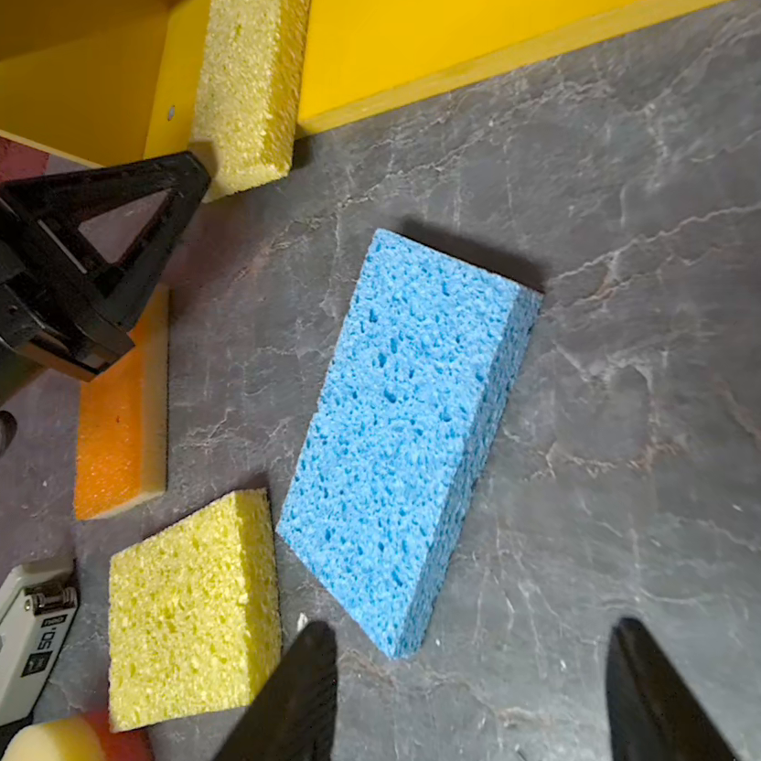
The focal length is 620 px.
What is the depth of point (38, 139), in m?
0.359
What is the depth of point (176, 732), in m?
0.287
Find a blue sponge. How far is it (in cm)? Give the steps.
Pixel: (433, 337)
Endpoints: (341, 603), (459, 262)
Apparent span = √((459 − 341)² + (603 − 262)²) = 361 px
Real span ≈ 11.8 cm
Distance = focal length × real span / apparent span = 620 × 11.8 / 361 = 20.3 cm
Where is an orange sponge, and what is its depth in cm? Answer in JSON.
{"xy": [122, 425], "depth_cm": 33.4}
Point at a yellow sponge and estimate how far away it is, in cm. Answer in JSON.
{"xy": [195, 638], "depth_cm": 26.3}
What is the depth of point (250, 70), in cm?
29.9
